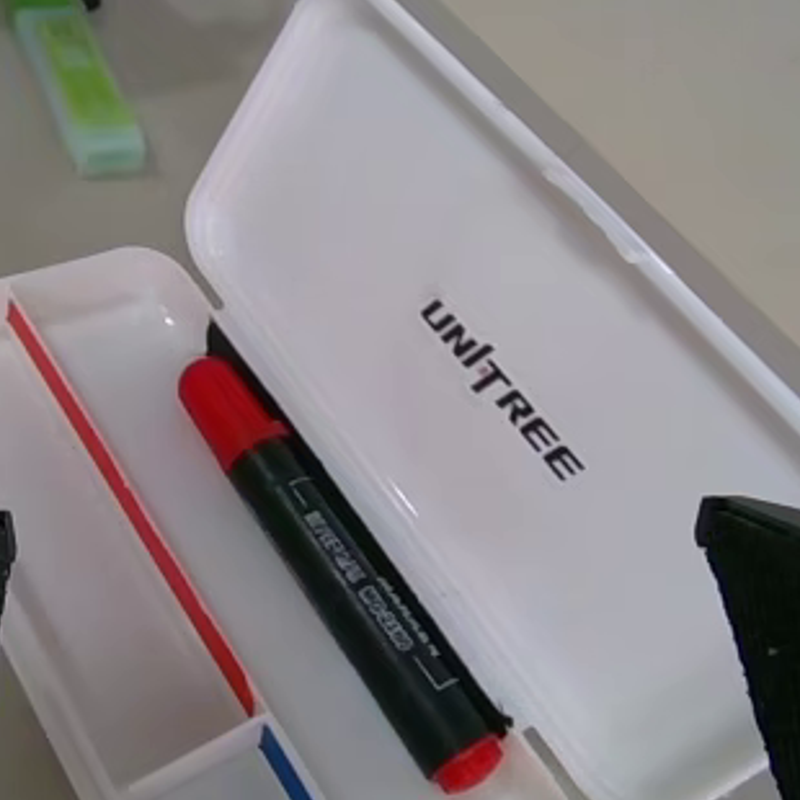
Can you estimate how wide the red marker at (336,581) actually is? Reply in plain English.
Maybe 0.9 in.

Measure the red marker at (336,581) for me, longest side. Reply in plain English.
close to 5.1 in

How far into the scene is the red marker at (336,581), counting from the camera? Reply in plain English.
Looks like 9.9 in.

